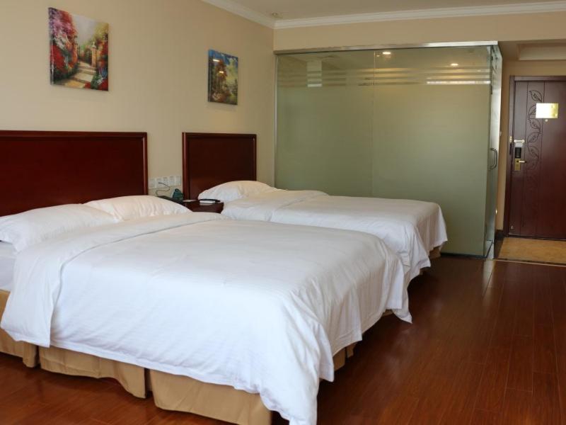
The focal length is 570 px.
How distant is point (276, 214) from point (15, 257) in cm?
199

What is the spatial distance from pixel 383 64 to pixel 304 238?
320 centimetres

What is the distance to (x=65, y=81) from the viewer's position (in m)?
3.60

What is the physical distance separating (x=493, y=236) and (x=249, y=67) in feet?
10.9

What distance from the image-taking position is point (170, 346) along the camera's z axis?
232cm

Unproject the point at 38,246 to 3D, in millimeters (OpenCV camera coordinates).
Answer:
(-1197, 165, 2781)

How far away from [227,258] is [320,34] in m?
4.01

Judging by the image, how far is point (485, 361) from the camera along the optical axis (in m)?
3.04

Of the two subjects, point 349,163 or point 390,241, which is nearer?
point 390,241

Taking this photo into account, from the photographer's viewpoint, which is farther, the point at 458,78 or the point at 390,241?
the point at 458,78

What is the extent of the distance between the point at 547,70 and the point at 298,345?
18.7 feet

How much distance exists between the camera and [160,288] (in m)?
2.36

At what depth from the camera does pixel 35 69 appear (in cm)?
341

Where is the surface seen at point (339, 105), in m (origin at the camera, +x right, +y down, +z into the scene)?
(0.60, -1.13, 6.02)

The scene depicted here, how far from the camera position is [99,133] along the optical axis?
12.7ft

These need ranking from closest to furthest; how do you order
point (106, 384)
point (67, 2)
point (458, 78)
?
1. point (106, 384)
2. point (67, 2)
3. point (458, 78)

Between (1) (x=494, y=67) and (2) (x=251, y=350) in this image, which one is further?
(1) (x=494, y=67)

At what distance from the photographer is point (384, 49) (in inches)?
227

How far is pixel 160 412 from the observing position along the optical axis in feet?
8.04

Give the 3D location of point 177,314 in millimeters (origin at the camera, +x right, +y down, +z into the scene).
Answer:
(-427, 415, 2307)

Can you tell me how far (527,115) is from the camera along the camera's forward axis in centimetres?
664

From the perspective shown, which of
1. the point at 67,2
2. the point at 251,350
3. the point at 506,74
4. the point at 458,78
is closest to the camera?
the point at 251,350

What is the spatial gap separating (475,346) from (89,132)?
2.78 meters
